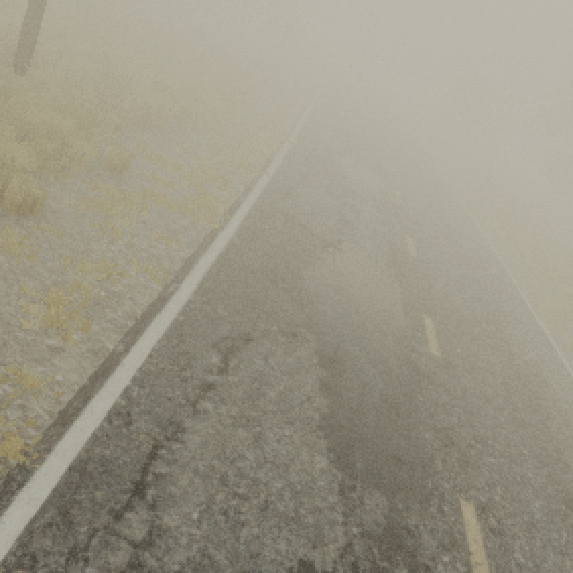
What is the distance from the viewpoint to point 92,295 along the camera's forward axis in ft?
23.2

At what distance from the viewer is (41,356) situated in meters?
5.91

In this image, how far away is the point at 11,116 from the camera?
33.4ft

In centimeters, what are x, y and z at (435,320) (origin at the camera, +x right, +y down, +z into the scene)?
(261, 61, 1117)

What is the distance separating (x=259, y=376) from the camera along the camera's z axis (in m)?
6.88

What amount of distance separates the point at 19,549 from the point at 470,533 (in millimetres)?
4050

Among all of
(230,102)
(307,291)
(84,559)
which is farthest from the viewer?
(230,102)

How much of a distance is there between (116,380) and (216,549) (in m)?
1.96

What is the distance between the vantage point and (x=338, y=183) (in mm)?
17373

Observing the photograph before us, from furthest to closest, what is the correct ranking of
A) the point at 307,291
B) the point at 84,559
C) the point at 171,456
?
the point at 307,291
the point at 171,456
the point at 84,559

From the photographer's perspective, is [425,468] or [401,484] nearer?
[401,484]

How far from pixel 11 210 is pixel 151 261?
1.74 metres

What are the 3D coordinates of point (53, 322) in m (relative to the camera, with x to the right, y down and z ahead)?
(-2.22, 0.36, 6.34)

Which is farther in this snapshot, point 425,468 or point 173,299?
point 173,299

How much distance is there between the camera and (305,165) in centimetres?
1765

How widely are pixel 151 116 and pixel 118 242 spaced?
6.23 m

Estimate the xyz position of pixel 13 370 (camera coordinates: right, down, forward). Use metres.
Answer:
(-2.26, 0.72, 5.46)

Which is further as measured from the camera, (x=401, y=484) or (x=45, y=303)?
(x=45, y=303)

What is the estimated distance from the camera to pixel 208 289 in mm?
8307

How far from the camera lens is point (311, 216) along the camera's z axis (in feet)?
44.1
